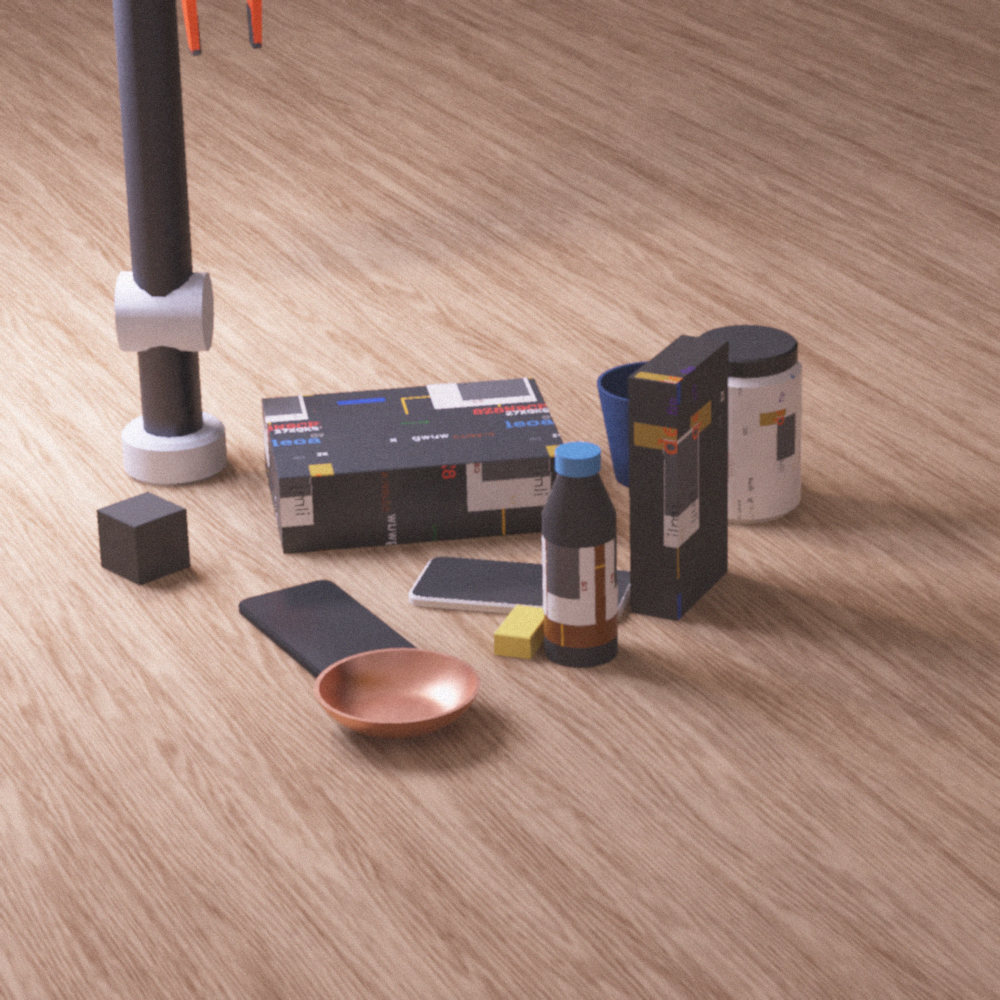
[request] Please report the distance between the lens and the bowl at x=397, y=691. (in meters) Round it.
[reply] 2.0
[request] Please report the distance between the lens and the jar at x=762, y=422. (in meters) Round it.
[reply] 2.2
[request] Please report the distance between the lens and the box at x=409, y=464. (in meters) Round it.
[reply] 2.2
